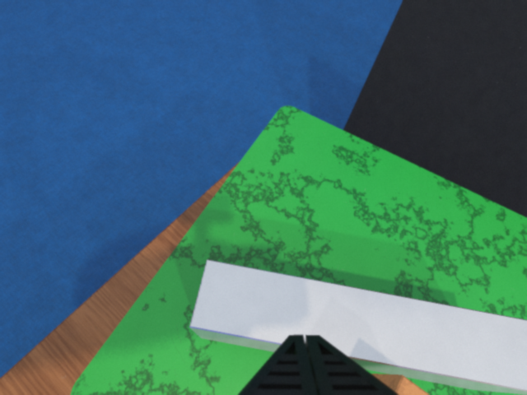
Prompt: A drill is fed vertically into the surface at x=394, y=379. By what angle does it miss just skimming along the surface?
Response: 0 deg

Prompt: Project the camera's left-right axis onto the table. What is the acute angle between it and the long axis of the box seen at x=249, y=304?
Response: 10 deg

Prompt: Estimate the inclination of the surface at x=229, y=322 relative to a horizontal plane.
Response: 0 deg

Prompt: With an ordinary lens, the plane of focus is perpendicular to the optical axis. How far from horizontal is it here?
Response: 28 deg

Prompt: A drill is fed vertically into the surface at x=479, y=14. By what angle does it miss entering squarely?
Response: 90 deg

